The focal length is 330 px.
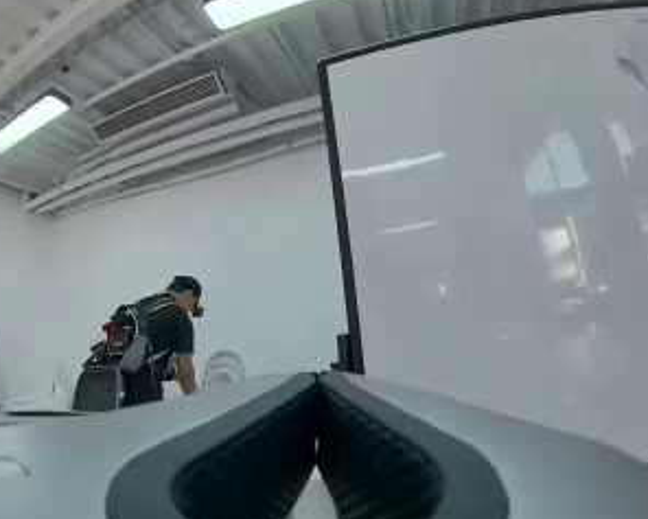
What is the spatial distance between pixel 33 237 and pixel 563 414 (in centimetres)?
505.6

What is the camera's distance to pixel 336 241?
9.459 ft

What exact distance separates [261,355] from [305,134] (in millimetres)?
2041

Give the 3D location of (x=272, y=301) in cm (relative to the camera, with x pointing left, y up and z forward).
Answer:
(46.1, -38.0, 297.0)

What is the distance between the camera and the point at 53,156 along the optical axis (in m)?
2.88

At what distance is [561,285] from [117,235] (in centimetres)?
405.5

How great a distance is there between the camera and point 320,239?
291.2 cm

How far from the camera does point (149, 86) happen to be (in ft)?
7.31

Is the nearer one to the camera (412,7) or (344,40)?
(412,7)

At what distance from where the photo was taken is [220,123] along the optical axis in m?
2.54

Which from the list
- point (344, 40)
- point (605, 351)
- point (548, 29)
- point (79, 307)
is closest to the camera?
point (605, 351)

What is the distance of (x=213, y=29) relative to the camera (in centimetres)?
181.7

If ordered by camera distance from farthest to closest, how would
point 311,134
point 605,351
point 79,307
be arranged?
point 79,307 → point 311,134 → point 605,351

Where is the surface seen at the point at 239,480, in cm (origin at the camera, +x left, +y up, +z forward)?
(2.0, -5.3, 7.2)

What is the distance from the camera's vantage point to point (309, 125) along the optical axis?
108.52 inches

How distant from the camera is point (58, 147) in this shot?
2757 mm

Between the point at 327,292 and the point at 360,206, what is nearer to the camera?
the point at 360,206

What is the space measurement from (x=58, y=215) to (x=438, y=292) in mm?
4971

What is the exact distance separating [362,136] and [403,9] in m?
1.86

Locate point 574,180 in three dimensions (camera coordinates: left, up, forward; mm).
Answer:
(-449, 128, 497)

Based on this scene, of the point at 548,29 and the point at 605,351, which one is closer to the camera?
the point at 605,351

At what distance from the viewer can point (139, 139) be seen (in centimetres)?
261.8

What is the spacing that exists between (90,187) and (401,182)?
12.441ft
